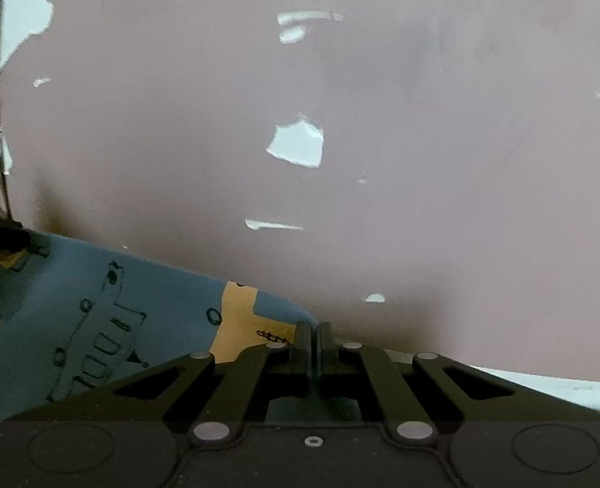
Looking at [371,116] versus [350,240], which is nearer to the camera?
[371,116]

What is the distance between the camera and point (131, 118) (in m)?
0.173

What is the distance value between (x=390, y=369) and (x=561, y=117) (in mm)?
119

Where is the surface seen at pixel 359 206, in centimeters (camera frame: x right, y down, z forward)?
(2.7, -1.7, 15.8)

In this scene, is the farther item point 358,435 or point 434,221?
point 434,221

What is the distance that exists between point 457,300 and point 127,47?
22.1 cm

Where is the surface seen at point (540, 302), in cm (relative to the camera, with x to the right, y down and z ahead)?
(12.6, 3.1, 15.0)

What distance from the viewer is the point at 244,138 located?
0.159m

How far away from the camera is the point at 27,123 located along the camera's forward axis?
0.673ft

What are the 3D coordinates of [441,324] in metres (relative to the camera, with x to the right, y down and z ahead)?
(0.077, 0.045, 0.178)

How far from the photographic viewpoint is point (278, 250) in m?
0.187

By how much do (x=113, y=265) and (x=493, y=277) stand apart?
182 mm

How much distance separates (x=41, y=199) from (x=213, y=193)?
7.66 inches

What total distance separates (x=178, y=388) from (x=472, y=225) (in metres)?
0.134

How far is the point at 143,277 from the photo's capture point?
147mm

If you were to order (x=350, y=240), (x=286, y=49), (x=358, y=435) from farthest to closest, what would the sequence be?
(x=350, y=240), (x=286, y=49), (x=358, y=435)

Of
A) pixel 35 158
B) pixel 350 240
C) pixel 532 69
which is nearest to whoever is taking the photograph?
pixel 532 69

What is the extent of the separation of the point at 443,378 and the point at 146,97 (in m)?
0.183

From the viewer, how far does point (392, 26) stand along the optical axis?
0.112m

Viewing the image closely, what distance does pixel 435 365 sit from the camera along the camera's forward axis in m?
0.079

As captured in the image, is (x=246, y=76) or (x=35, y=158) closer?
(x=246, y=76)

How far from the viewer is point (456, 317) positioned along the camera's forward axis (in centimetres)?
17.2

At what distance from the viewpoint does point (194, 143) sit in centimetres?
16.9
